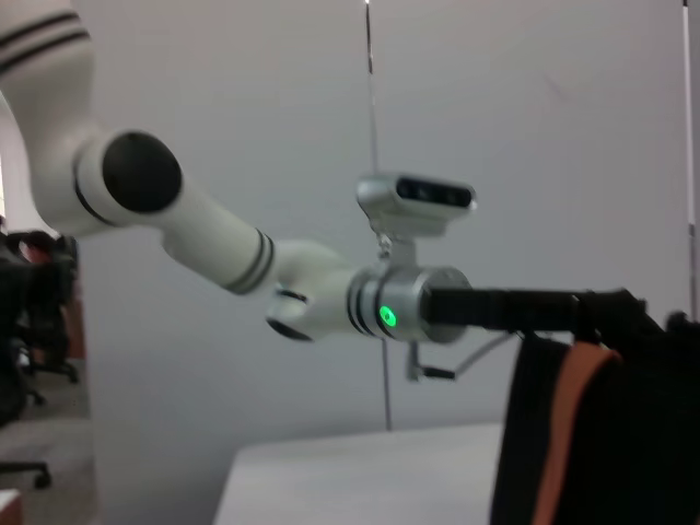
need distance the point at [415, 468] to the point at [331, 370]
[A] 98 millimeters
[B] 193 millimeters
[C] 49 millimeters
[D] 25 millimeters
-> B
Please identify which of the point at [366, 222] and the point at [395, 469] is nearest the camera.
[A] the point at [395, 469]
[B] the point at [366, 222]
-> A
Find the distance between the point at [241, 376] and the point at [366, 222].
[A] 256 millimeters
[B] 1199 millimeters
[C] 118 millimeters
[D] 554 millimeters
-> A
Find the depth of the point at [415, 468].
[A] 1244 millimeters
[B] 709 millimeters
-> B
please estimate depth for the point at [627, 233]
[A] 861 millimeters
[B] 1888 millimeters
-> A
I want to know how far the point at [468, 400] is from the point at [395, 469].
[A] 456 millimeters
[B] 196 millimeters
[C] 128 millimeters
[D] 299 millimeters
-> B
